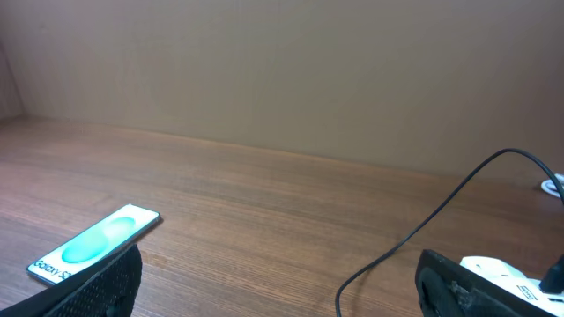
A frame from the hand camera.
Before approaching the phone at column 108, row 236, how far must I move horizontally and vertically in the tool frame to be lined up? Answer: Left 222 millimeters; down 174 millimeters
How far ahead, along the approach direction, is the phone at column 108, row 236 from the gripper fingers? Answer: 218 millimeters
